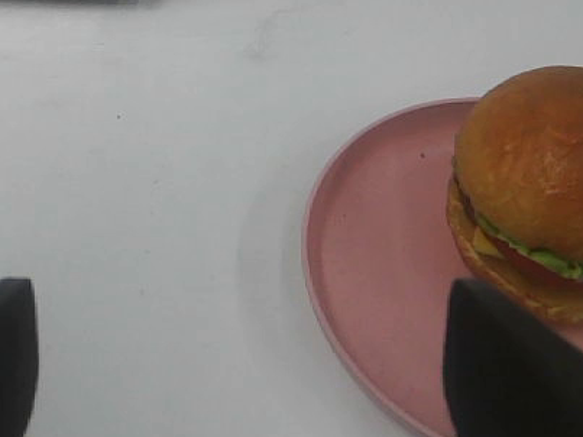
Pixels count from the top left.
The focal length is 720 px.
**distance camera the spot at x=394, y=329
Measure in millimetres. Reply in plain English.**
Relative to the camera, the spot at x=394, y=329 sits at a depth of 373 mm.

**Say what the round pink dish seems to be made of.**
Plastic or ceramic

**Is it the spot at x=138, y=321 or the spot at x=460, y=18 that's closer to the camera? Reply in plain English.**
Depth-wise, of the spot at x=138, y=321 and the spot at x=460, y=18, the nearer is the spot at x=138, y=321.

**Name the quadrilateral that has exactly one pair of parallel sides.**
A trapezoid (trapezium)

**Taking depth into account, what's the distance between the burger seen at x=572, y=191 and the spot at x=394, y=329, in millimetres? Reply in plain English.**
The segment joining the burger seen at x=572, y=191 and the spot at x=394, y=329 has a length of 110 mm.

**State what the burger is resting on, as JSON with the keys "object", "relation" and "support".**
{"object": "burger", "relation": "on", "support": "pink plate"}

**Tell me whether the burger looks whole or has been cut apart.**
Whole

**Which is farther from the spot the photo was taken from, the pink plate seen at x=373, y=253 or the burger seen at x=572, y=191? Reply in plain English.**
Comparing the burger seen at x=572, y=191 and the pink plate seen at x=373, y=253, the more distant object is the pink plate.

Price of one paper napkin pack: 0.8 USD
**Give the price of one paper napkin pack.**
0.8 USD

